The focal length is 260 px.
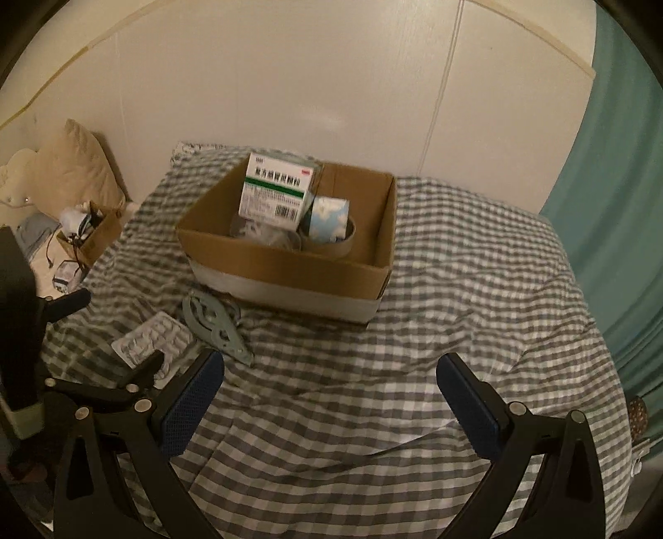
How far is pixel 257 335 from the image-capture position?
0.260 m

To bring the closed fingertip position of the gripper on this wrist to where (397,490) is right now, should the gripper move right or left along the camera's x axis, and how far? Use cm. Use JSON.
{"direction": "right", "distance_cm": 4.8}

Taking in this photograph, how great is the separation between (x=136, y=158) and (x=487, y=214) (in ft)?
2.832

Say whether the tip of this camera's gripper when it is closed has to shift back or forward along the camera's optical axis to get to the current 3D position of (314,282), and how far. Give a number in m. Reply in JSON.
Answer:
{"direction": "forward", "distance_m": 0.094}

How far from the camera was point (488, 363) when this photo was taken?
0.238 meters

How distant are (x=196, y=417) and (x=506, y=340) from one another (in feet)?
1.100

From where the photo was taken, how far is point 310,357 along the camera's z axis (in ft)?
0.813

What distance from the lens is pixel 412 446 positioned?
0.174 metres

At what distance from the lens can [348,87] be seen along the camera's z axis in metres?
0.357

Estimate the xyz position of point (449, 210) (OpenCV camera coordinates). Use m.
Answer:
(0.191, -0.108, 0.372)

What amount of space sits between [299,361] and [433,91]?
464 millimetres

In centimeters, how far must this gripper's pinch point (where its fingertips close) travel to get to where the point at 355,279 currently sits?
9.2

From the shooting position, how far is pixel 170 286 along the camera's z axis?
0.903 feet

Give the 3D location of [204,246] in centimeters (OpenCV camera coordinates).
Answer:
(-11.7, -3.0, 21.6)

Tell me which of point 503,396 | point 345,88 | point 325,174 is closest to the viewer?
point 503,396

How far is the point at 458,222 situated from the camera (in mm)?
367

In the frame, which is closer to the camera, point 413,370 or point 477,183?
point 413,370

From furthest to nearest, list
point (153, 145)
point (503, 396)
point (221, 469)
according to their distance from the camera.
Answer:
point (153, 145)
point (503, 396)
point (221, 469)

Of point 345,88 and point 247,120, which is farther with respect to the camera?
point 247,120

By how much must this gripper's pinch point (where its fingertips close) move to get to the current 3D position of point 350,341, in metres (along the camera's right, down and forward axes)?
(0.020, 0.030, 0.136)

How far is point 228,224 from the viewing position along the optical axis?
309mm

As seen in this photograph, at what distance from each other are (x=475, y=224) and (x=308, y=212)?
275mm

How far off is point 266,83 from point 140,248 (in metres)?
0.366

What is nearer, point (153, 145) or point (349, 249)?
point (349, 249)

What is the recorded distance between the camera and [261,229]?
11.28 inches

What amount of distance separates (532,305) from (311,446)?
35.3 centimetres

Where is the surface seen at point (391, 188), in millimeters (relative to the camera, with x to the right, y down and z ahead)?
(78, -114, 308)
